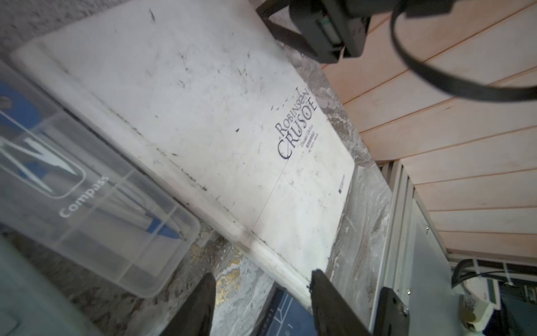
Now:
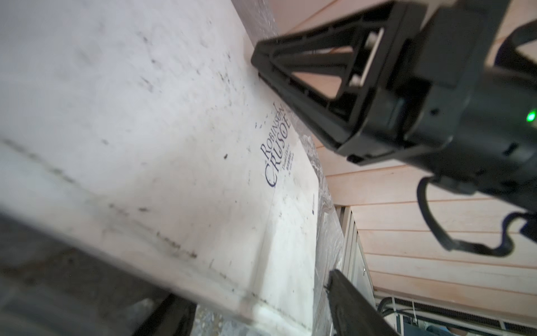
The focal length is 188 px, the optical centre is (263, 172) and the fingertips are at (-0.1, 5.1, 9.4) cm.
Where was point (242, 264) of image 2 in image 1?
[244, 207]
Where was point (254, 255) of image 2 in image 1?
[257, 205]
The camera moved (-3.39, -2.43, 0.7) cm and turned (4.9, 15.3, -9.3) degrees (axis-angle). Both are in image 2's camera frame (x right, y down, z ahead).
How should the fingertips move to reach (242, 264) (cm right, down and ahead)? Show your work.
Match in image 1: (244, 207)
Lens distortion: small
Without the rotation = (244, 207) rotated by (-4.9, -15.3, 9.3) degrees = (182, 219)
Disparity in x = 182 - 242 = -60 px
Pixels from centre = 182 - 263 = -81 px
Depth = (focal length * move right - pixels from centre * move ahead) / disparity = (188 * (-3.39) - (-81) * 0.7) / (-60) = (-637.32 - (-56.7)) / (-60) = -580.62 / (-60) = 9.7 cm
Right of the camera: about -1.1 cm
Down from the camera: about 4.4 cm
From the fingertips = (right, down, depth) - fingertips = (-1.1, 4.4, 9.7) - (-0.1, 5.1, 9.4) = (-1.0, -0.7, 0.3) cm
Between the fingers? maybe
